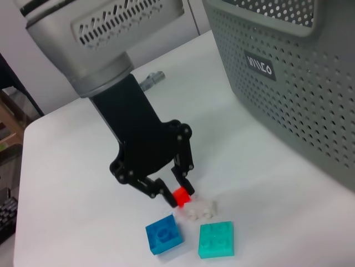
the small red block near (181, 197), width
Use millimeters. Reply in plain English. roughly 15 mm
Compute the depth of the white block near (201, 209) in camera coordinates. Use millimeters. Reply in plain English. I'd say 353 mm.
